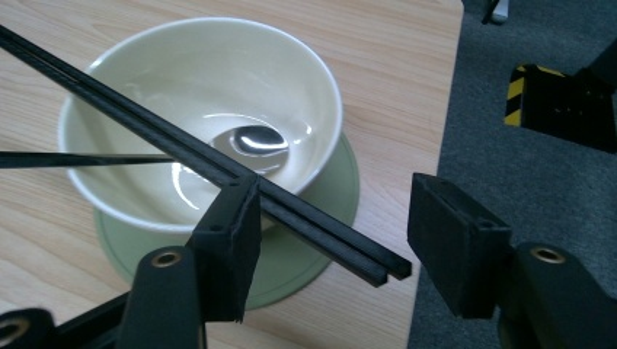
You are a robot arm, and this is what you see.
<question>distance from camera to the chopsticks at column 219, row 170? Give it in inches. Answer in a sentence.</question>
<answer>The chopsticks at column 219, row 170 is at a depth of 4.3 in.</answer>
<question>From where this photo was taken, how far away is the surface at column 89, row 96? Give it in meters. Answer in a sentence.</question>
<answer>From the lens, the surface at column 89, row 96 is about 0.137 m away.</answer>
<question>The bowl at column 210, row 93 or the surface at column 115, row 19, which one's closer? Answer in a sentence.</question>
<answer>Between the surface at column 115, row 19 and the bowl at column 210, row 93, the one closer to the camera is the bowl at column 210, row 93.</answer>
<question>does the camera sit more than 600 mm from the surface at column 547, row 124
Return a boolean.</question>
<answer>true</answer>
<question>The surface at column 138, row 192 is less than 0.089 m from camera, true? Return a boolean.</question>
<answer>false</answer>
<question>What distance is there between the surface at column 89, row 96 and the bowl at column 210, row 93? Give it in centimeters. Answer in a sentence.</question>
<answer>The Euclidean distance from the surface at column 89, row 96 to the bowl at column 210, row 93 measures 6.9 cm.</answer>
